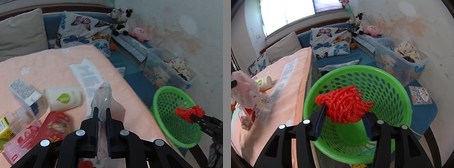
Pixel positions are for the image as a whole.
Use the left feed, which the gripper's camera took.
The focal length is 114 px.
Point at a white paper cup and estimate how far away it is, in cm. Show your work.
Pixel: (63, 97)
Opposite edges: (62, 87), (64, 110)
Size in the image = √((64 - 62)² + (110 - 87)²) = 23 px
Actual size ≈ 5.5 cm
Depth = focal length × actual size / size in the image = 114 × 5.5 / 23 = 27.3 cm
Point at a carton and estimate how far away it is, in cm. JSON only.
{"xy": [26, 93], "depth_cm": 22.7}
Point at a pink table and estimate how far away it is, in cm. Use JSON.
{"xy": [45, 67], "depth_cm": 40.1}
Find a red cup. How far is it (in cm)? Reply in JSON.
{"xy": [56, 126], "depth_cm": 18.6}
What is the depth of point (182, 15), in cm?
69.7
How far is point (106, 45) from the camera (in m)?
1.166
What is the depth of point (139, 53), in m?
1.027
